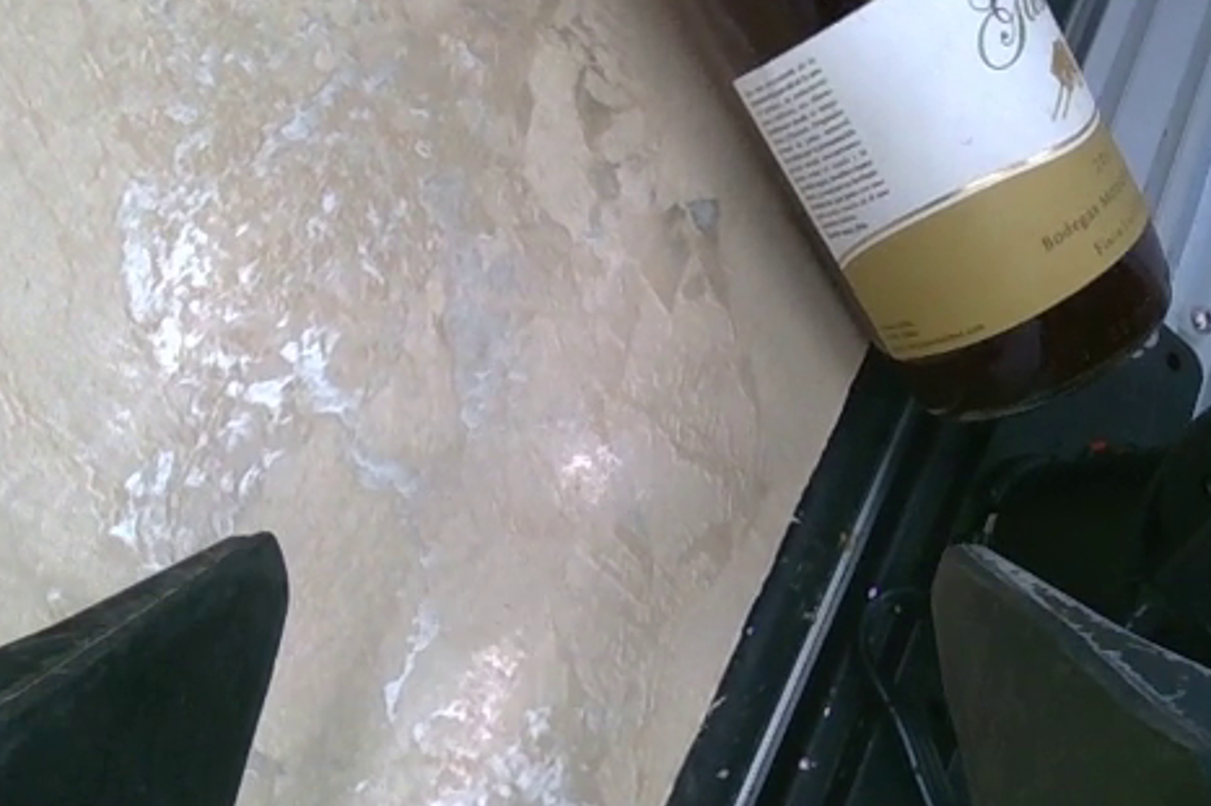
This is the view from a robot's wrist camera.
If the bottle near x=888, y=45 had to be moved to sit on the centre marker, should it go right or left? Answer: left
Assuming grippers parked at each side edge of the image and the closer one picks things up, will the right gripper pick up the bottle near x=888, y=45? Answer: yes
